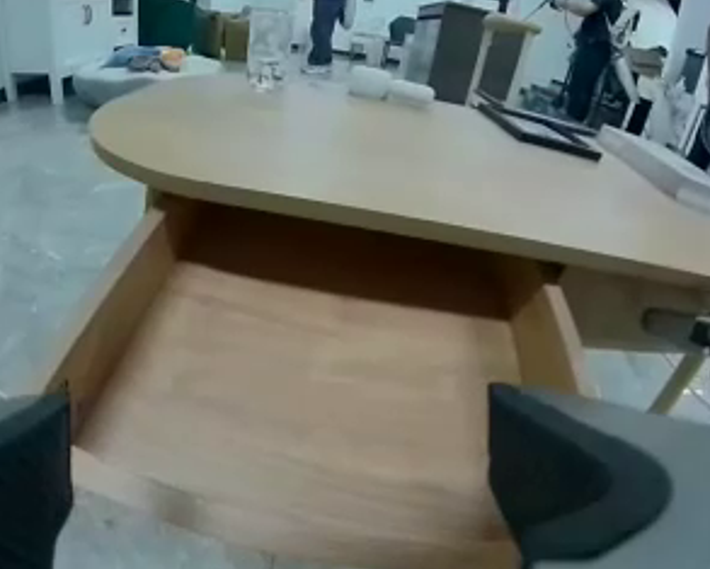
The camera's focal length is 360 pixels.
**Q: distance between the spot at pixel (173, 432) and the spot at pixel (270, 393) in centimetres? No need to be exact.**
7cm

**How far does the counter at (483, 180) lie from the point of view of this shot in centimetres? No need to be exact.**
34cm

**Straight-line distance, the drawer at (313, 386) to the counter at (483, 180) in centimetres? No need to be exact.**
24cm

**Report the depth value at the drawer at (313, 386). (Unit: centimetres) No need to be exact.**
27cm

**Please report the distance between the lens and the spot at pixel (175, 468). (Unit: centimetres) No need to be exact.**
20cm

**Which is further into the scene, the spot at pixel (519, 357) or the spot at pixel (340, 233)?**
the spot at pixel (340, 233)

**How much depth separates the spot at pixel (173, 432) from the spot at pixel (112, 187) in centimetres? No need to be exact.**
76cm

